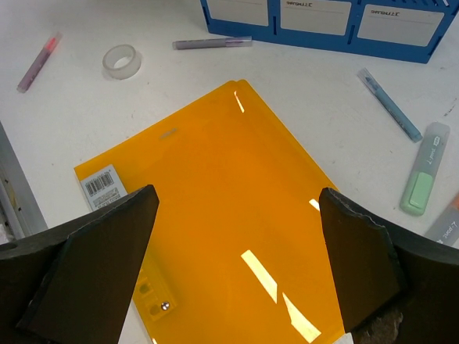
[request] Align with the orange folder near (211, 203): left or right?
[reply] Left, as far as I can tell.
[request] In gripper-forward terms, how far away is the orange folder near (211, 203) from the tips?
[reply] Close to 10.1 cm.
